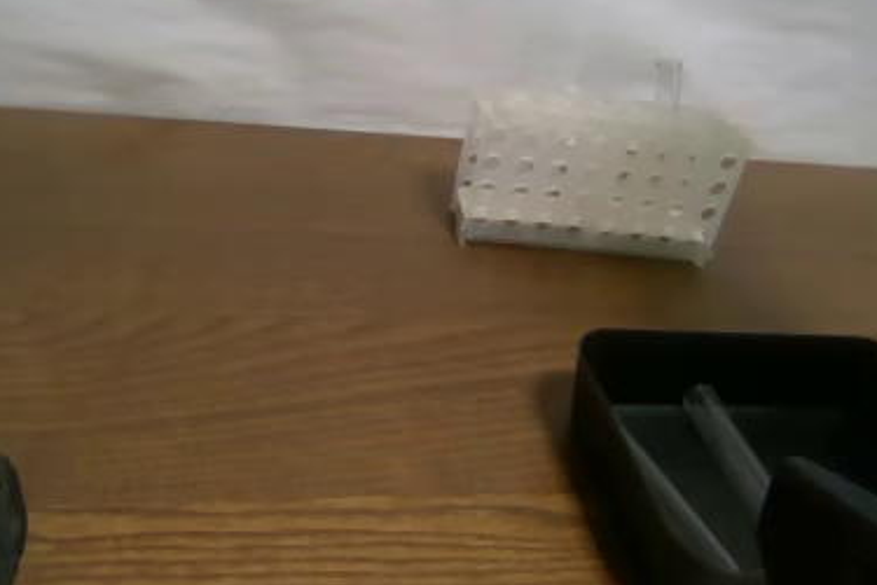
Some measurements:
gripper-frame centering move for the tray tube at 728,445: right: 0.149 m and down: 0.180 m
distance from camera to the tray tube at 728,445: 0.359 m
